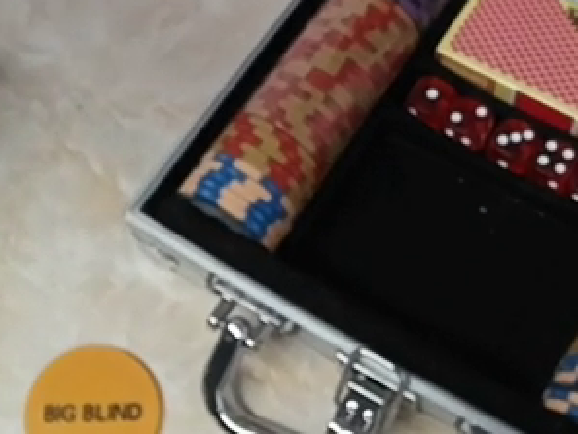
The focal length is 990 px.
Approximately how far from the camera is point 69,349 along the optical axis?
355mm

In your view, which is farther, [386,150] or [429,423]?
[386,150]

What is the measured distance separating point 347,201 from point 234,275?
58 millimetres

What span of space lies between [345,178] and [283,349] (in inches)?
2.62

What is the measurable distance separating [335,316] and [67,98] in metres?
0.155

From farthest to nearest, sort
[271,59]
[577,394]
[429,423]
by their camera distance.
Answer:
[271,59]
[429,423]
[577,394]

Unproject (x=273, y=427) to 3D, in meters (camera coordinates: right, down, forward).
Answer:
(-0.005, 0.071, 0.333)

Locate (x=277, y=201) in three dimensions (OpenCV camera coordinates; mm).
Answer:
(-4, -5, 330)

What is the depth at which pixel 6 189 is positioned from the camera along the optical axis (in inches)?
15.16

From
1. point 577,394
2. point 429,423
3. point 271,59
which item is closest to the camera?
point 577,394

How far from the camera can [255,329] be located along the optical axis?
324 mm

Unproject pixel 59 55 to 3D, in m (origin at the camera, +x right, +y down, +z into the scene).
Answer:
(-0.097, -0.067, 0.410)

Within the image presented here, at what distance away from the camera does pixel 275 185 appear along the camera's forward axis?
0.330 metres

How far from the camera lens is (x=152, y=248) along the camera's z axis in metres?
0.349

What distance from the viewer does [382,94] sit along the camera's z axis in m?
0.366

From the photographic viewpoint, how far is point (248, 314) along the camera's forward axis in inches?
12.96

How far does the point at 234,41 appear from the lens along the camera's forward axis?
1.330 ft

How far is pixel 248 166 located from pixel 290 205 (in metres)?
0.020

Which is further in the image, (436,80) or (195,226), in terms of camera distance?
(436,80)

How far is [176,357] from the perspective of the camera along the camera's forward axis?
1.151 ft

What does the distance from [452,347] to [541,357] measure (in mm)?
31

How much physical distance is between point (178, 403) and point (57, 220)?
0.286ft

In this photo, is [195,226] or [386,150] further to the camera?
[386,150]
